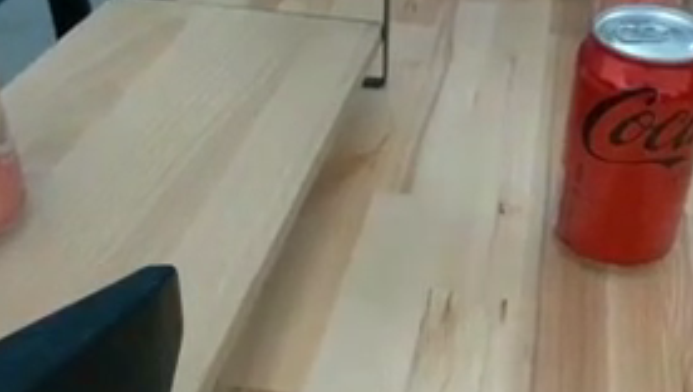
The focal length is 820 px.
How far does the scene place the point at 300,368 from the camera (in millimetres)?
367

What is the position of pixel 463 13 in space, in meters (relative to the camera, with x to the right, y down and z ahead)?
(0.096, -0.149, 0.657)

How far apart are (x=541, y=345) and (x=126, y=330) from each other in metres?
0.31

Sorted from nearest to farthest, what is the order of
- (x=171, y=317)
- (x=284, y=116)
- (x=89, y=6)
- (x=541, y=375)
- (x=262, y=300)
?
(x=171, y=317) < (x=541, y=375) < (x=262, y=300) < (x=284, y=116) < (x=89, y=6)

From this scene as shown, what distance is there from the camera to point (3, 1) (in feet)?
8.25

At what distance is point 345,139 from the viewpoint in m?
0.52

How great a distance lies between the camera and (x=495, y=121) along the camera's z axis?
1.731 ft

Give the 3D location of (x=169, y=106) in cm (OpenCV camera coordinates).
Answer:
(-9.9, -5.1, 46.2)

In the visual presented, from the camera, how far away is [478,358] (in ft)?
1.22

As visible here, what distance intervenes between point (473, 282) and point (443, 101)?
17.7 cm

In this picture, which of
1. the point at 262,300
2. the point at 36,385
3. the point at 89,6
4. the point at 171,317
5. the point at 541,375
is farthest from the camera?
the point at 89,6

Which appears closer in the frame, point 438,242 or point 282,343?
point 282,343

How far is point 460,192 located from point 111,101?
0.21 metres

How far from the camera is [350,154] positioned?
1.648ft

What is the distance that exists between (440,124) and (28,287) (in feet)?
0.91

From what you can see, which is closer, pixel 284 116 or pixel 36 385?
pixel 36 385

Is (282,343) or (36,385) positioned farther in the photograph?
(282,343)

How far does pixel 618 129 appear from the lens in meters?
0.36

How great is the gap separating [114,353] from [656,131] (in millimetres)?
315

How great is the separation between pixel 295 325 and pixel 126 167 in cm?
11.8

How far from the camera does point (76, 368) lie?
0.08 metres

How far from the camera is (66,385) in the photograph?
0.256ft

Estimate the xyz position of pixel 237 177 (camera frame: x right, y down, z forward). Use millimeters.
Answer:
(-54, -10, 409)
